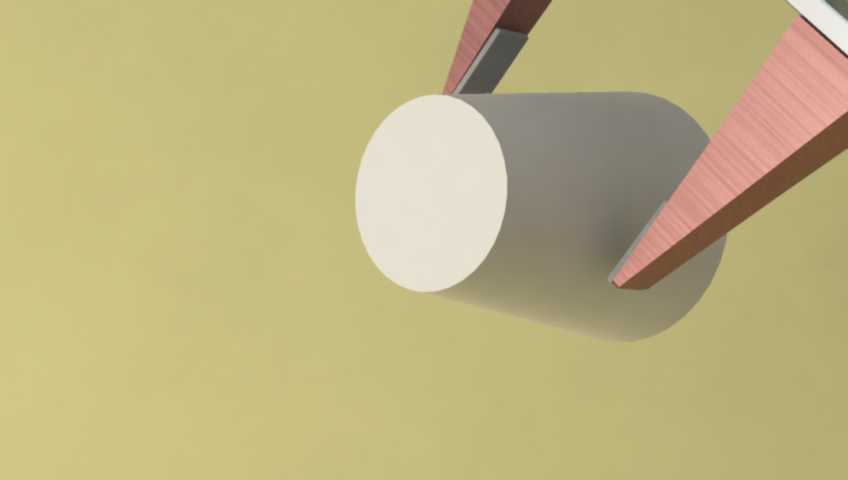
In terms of distance to the camera, which is greater: the point at 33,290 or the cup at 532,205?
In terms of distance to the camera, between the point at 33,290 and the cup at 532,205 the larger belongs to the point at 33,290.
In terms of depth, which comes first from the camera: the point at 353,185 or the point at 523,259?
Of the point at 353,185 and the point at 523,259, the one in front from the camera's view is the point at 523,259.
Okay, the point at 508,458 versus the point at 730,214: which one's closer to the camera?
Of the two, the point at 508,458 and the point at 730,214, the one nearest the camera is the point at 730,214.
Who is nearer to the camera, the point at 663,300 or the point at 9,249?
In this photo, of the point at 663,300 and the point at 9,249, the one closer to the camera is the point at 663,300.
Not the pixel distance, the real one: how far is the cup at 532,205 from the point at 730,214?
Going straight from the cup at 532,205 to the point at 730,214 covers 4.7 centimetres.
Measure how far the point at 663,300 and the point at 353,185 are from each other.
Straight-line distance, the point at 663,300 to the point at 353,185: 21.7 centimetres.
